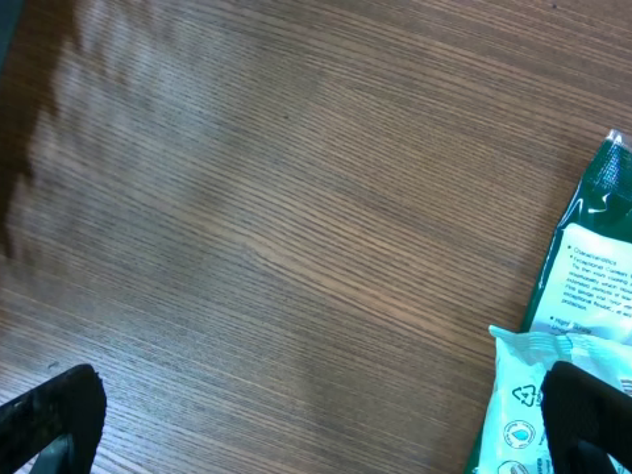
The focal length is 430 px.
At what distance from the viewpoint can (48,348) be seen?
0.739 feet

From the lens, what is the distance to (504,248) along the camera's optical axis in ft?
0.68

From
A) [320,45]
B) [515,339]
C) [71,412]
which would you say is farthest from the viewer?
[320,45]

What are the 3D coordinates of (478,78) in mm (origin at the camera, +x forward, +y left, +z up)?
(207, -80, 78)

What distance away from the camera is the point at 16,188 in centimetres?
22.5

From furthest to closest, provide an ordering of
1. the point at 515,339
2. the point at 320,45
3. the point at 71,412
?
1. the point at 320,45
2. the point at 515,339
3. the point at 71,412

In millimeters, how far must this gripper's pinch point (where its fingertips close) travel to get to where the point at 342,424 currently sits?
136

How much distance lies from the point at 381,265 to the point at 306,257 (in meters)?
0.04

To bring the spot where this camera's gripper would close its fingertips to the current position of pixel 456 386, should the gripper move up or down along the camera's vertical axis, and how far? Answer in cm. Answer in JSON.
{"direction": "down", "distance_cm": 4.1}

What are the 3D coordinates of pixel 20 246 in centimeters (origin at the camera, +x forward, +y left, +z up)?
(22.5, 15.4, -0.5)

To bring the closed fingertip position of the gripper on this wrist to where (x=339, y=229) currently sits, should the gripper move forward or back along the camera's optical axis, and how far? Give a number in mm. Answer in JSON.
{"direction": "forward", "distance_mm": 118}

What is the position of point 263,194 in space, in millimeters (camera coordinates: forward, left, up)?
(216, 26, 22)

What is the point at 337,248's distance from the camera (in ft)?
0.70

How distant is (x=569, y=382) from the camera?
86mm

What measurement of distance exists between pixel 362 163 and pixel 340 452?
14.6 centimetres

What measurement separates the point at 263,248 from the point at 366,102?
0.292ft

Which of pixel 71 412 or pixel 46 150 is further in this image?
pixel 46 150

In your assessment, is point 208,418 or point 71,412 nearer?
point 71,412

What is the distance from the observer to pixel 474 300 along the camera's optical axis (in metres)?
0.21

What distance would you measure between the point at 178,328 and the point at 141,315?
2.0 cm

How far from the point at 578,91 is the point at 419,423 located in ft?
0.60

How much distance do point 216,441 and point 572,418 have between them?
7.25 inches

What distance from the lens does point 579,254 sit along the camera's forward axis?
0.20 m

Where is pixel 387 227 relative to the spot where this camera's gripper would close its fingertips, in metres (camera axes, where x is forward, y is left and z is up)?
(0.117, -0.034, 0.039)

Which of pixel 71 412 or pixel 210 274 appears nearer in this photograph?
pixel 71 412

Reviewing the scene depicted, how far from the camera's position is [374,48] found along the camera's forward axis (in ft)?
0.69

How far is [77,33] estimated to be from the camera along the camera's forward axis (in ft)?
0.72
